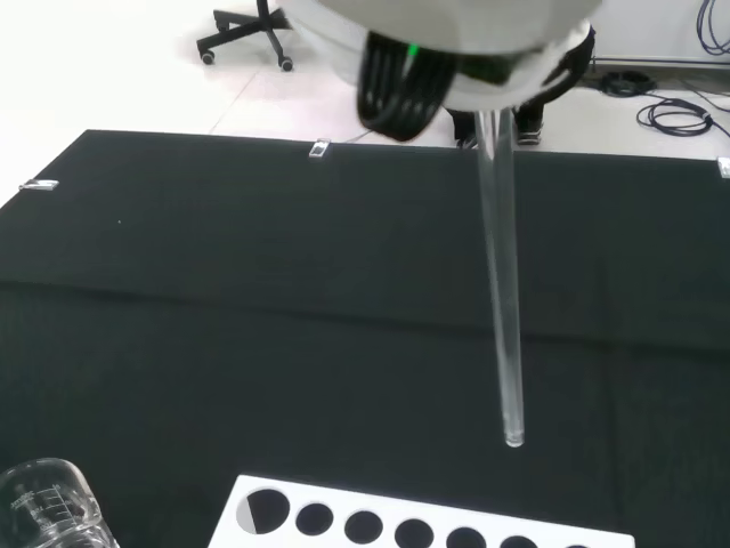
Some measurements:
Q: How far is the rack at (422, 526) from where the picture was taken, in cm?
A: That's 40 cm.
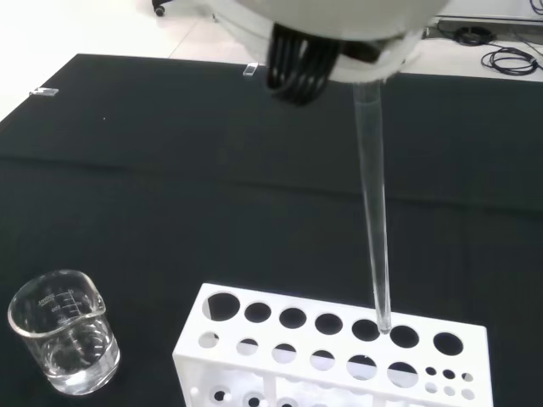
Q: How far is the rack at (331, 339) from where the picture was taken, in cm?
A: That's 40 cm.
